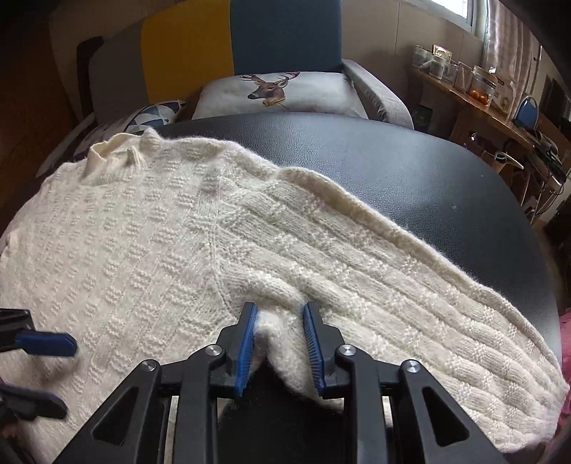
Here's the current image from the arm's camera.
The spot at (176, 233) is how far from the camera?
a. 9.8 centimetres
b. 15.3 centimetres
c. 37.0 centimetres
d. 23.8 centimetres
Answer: b.
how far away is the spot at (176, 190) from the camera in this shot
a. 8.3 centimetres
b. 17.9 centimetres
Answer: b.
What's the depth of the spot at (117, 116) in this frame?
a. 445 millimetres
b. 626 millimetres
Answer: b.
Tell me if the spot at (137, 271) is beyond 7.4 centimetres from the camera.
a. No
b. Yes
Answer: b.
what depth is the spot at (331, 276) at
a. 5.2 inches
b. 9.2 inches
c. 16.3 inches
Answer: a.
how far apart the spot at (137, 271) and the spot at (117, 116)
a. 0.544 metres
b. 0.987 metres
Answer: b.
